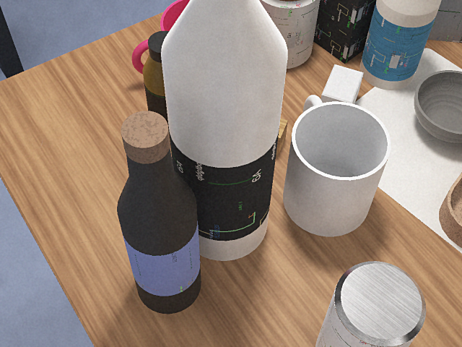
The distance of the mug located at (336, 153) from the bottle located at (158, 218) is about twenty-six centimetres.
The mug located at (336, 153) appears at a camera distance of sixty-five centimetres.
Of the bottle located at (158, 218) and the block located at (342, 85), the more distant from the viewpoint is the block.
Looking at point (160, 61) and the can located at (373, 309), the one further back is point (160, 61).
